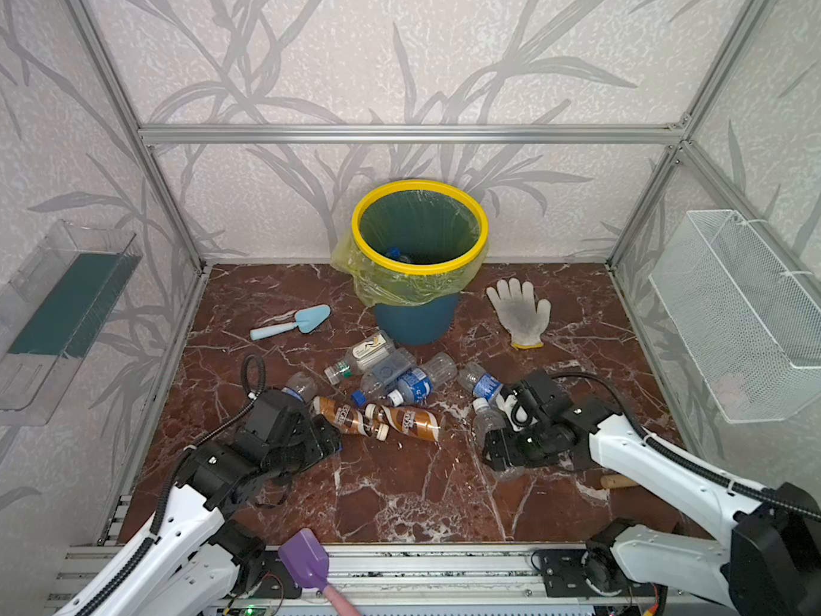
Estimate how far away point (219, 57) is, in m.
0.87
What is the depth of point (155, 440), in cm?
91.8
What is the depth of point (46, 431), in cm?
73.6
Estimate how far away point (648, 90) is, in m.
0.92
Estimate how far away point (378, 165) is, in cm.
106.1
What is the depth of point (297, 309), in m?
1.13
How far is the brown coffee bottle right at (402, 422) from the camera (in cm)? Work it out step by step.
Physical size ≈ 15.5 cm
Edge pixels: (364, 422), (439, 422)
Size in the image = 439 − 364 = 75 px
Focal length ≈ 440 px
Depth = focal length × physical size / size in the image = 440 × 15.5 / 75 = 90.9 cm
